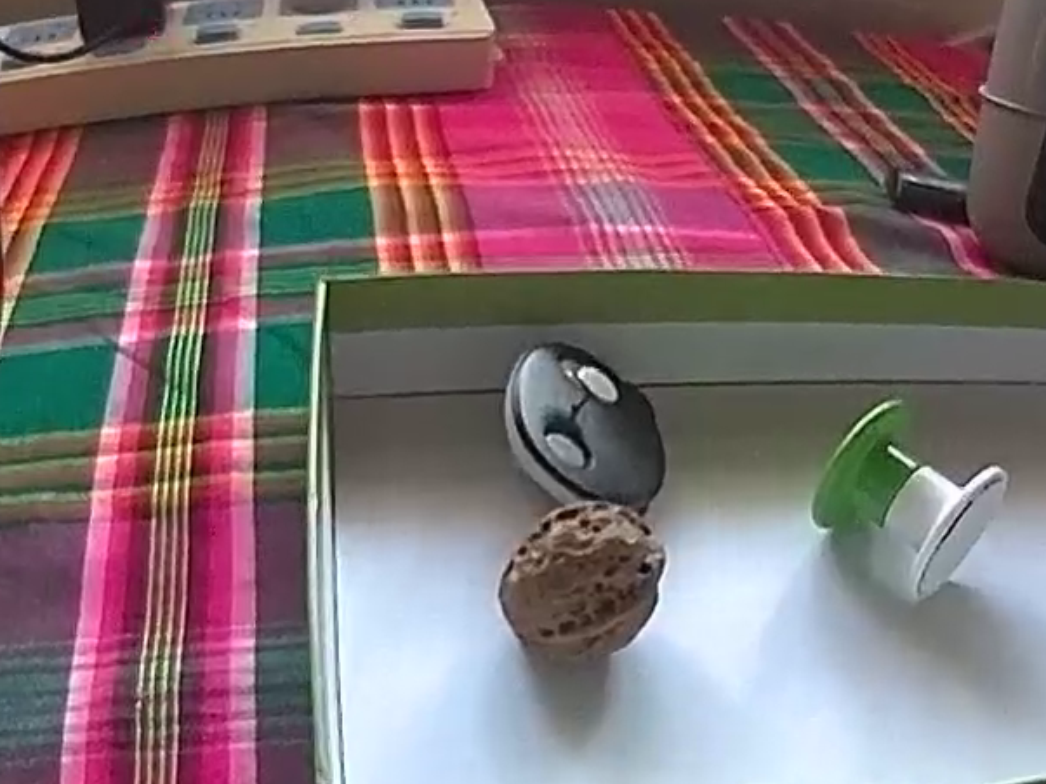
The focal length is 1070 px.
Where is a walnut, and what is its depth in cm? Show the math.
Location: (579, 588)
Edges: (564, 655), (598, 502)
Apparent span = sqrt((598 - 564)^2 + (655 - 502)^2) = 157 px
True span: about 2.9 cm
Depth = focal length * true span / apparent span = 1070 * 2.9 / 157 = 19.8 cm
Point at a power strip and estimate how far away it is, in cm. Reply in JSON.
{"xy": [416, 39], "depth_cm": 37.9}
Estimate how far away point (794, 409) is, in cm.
27.1
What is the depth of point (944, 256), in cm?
34.9
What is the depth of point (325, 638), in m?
0.17
